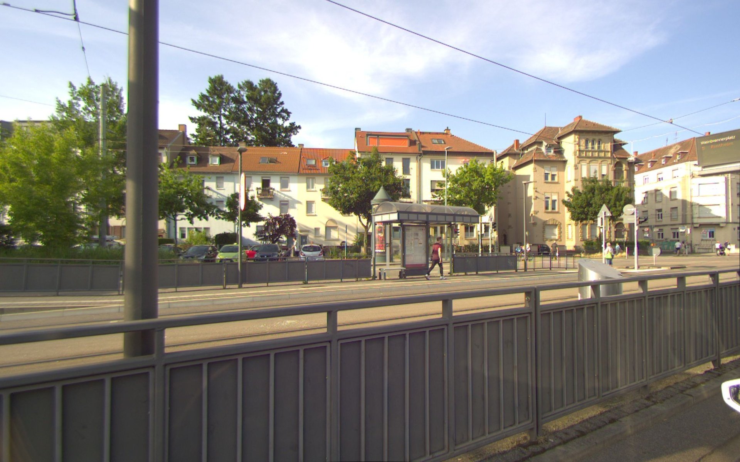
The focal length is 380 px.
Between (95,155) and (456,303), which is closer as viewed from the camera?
(456,303)

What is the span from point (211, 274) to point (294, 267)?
110 inches

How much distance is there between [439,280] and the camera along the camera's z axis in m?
13.6

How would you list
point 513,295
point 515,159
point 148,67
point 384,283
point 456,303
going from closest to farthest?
point 148,67
point 456,303
point 513,295
point 384,283
point 515,159

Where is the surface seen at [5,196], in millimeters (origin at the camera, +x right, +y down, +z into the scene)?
(-18395, -1815, 18989)

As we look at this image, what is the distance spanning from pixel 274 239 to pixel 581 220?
131 ft

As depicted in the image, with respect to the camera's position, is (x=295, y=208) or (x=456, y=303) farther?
(x=295, y=208)

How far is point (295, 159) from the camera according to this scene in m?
49.5

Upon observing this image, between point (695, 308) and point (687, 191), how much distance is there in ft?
248

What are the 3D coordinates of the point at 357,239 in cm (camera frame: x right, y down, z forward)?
(-179, 65, 4295)

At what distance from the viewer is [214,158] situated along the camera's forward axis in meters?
47.8

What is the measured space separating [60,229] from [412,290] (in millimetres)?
18177

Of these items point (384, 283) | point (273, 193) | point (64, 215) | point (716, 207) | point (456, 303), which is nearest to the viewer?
point (456, 303)

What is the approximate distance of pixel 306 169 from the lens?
47.8 m

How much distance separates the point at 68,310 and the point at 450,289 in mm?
9843

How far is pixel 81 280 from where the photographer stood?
35.1ft

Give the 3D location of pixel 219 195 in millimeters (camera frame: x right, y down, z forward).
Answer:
(-19013, -4566, 46877)

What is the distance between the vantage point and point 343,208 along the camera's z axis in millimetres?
40050

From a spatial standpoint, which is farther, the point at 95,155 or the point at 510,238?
the point at 510,238

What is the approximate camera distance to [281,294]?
34.9 feet

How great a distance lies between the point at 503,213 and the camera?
57335mm

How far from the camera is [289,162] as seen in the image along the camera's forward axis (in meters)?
48.8

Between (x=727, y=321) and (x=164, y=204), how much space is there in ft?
81.2
